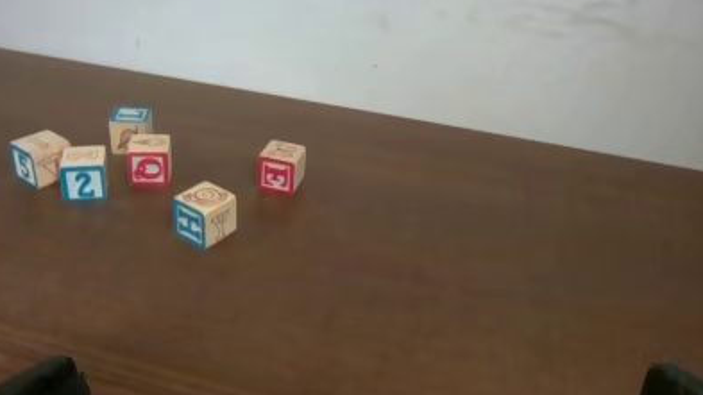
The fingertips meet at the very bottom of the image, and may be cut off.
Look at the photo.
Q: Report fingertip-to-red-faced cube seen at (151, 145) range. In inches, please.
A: 15.5
